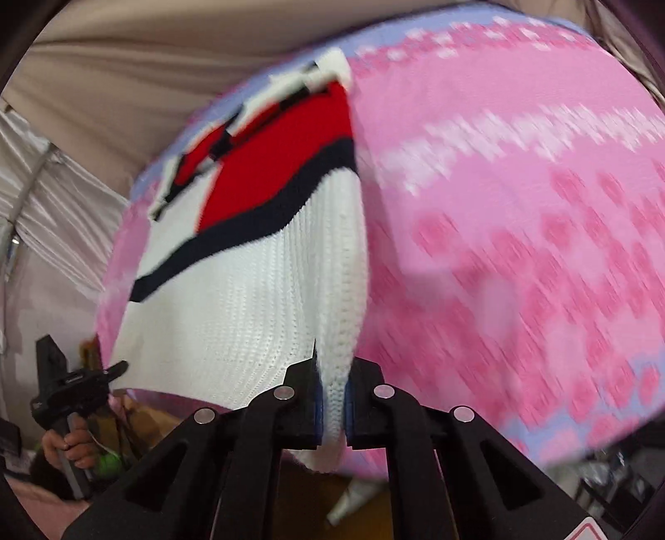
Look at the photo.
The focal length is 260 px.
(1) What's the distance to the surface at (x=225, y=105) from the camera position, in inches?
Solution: The camera is 20.1 inches from the surface at (x=225, y=105).
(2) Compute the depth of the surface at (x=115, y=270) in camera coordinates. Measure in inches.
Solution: I'd say 21.7 inches.
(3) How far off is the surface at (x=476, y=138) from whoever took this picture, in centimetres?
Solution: It's 19.2 centimetres away.
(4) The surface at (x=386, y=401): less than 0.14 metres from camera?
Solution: yep
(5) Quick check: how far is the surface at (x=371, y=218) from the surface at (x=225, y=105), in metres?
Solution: 0.579 metres
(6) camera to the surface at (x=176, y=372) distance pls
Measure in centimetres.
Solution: Depth: 20.3 centimetres.
